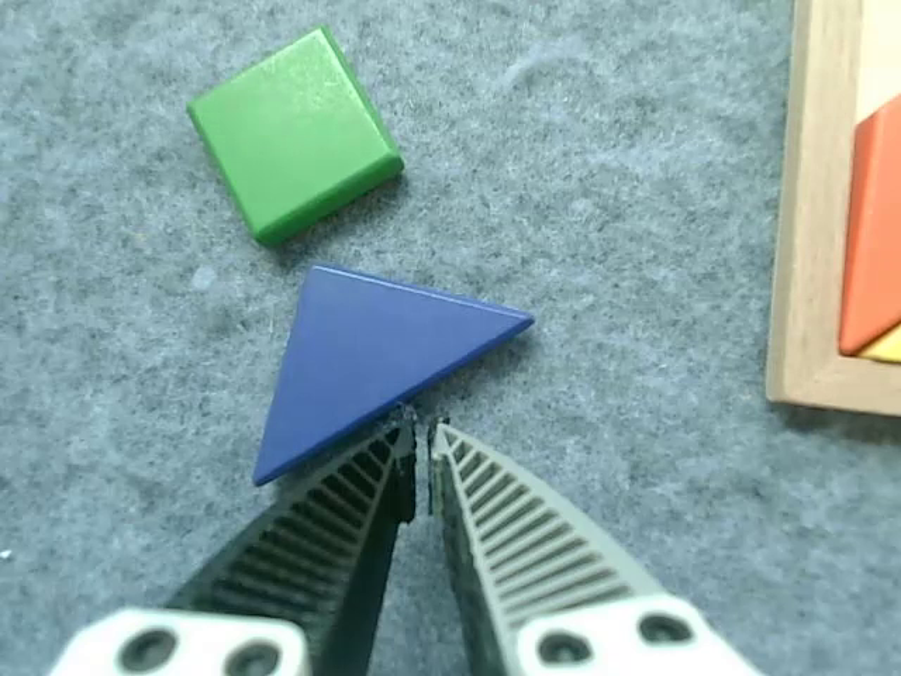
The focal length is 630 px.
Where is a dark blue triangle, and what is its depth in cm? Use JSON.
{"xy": [369, 361], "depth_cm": 12.7}
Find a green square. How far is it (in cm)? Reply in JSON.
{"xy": [292, 130], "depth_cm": 13.4}
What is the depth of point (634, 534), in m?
0.128
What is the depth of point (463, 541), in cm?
9.4
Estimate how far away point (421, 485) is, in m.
0.131
